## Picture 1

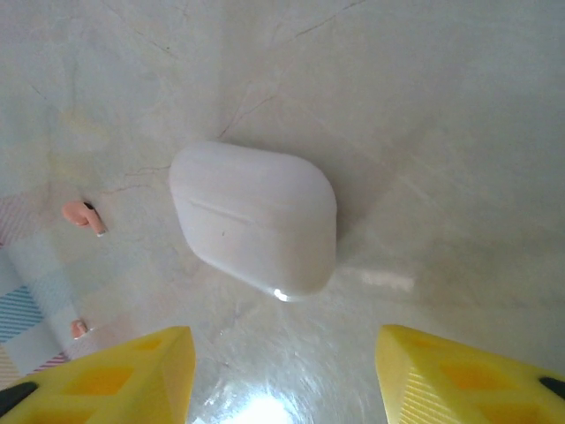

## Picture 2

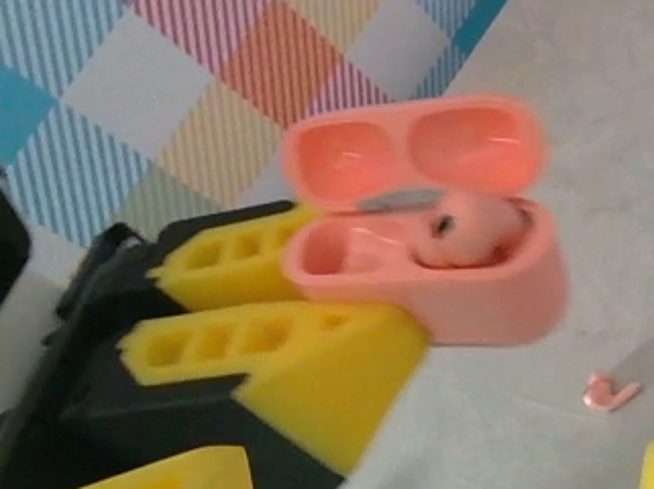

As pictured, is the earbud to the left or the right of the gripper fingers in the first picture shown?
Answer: left
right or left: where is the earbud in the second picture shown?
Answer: right
